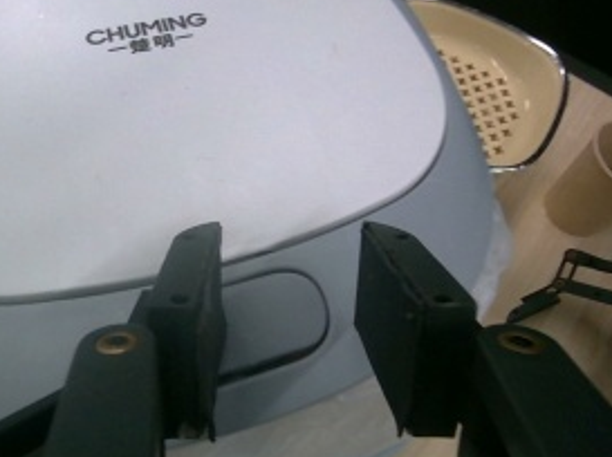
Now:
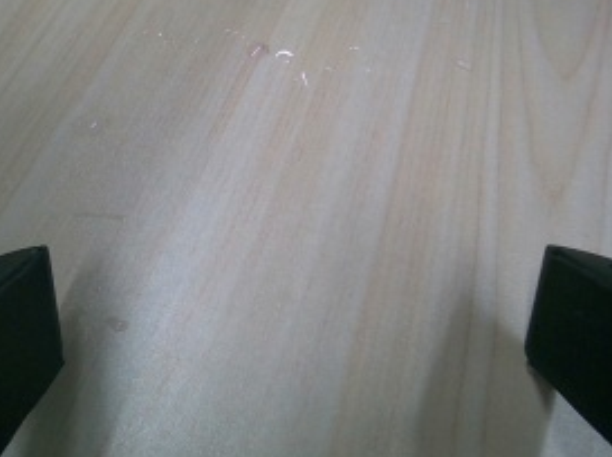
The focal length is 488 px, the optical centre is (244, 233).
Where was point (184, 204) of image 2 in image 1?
out of view
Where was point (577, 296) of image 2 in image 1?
on the gripper
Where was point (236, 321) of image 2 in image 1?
out of view
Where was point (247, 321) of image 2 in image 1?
out of view
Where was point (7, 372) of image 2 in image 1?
on the gripper
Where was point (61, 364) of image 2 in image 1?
on the gripper
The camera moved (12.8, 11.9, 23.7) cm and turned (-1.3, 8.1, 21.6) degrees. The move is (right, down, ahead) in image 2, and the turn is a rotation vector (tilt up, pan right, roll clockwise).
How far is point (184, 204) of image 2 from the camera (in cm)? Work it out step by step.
Match in image 1: out of view, so can't triangulate
Depth by eye: about 11.2 cm
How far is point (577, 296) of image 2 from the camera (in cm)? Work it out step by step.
Match in image 1: it moves with the camera, so can't triangulate
Depth by eye: about 7.5 cm
